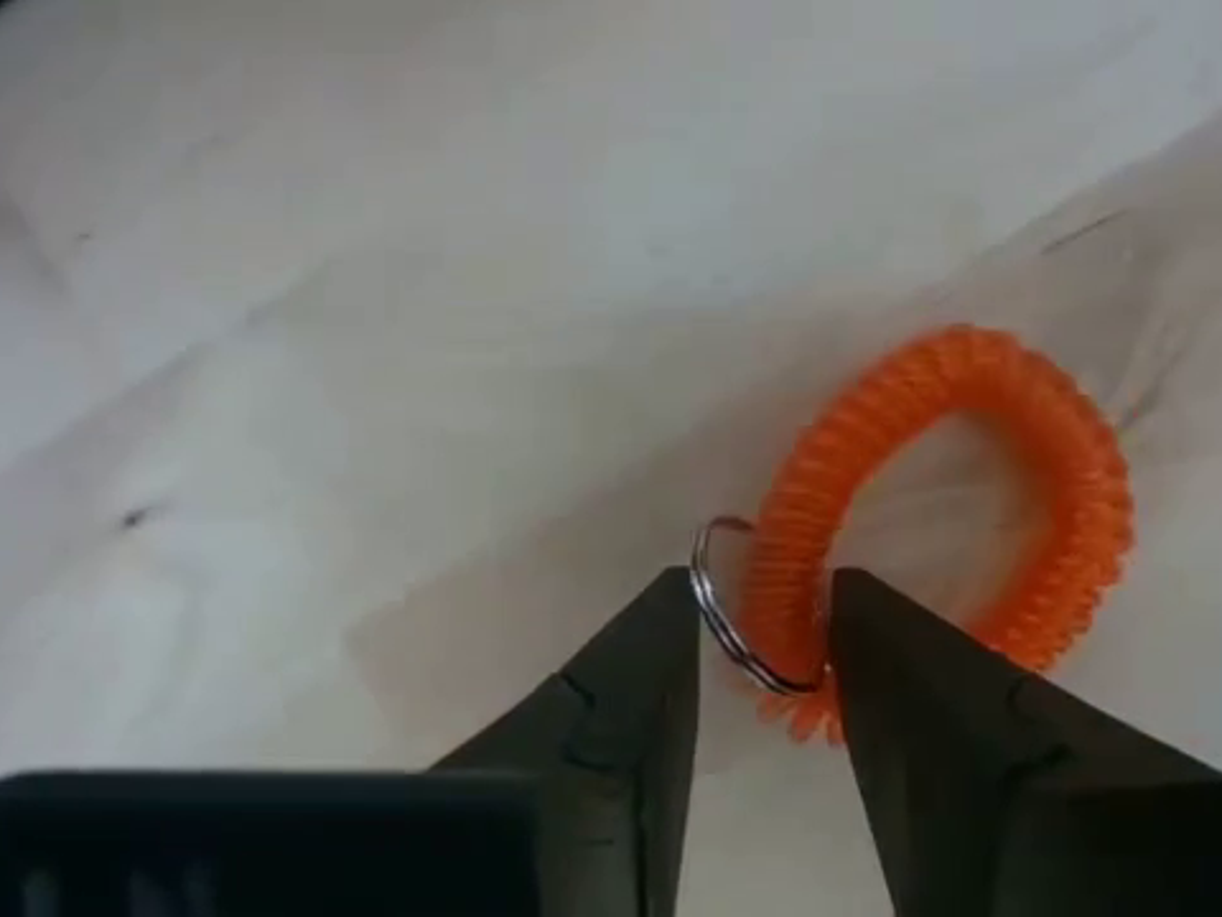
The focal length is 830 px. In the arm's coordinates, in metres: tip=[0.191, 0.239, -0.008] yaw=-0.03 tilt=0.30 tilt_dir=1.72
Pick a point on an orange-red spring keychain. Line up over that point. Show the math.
Orange-red spring keychain: pixel (963, 370)
Going straight down, the gripper lands at: (771, 610)
Gap right in the picture: about 0.024 m
Gap up in the picture: about 0.032 m
Picture right, in the arm's axes = (cos(yaw), sin(yaw)) = (cos(-0.03), sin(-0.03)) = (1.000, -0.030)
Picture up, in the arm's axes = (-sin(yaw), cos(yaw)) = (0.030, 1.000)
Move = gap right * picture right + gap up * picture up = 0.024 * (1.000, -0.030) + 0.032 * (0.030, 1.000) = (0.025, 0.031) m
Target = tip + move = (0.191, 0.239) + (0.025, 0.031) = (0.216, 0.270) m
Length of the move = sqrt(0.025^2 + 0.031^2) = 0.040 m
Lined up before the move (within 0.02 m)? 0.040 >= 0.02, so no
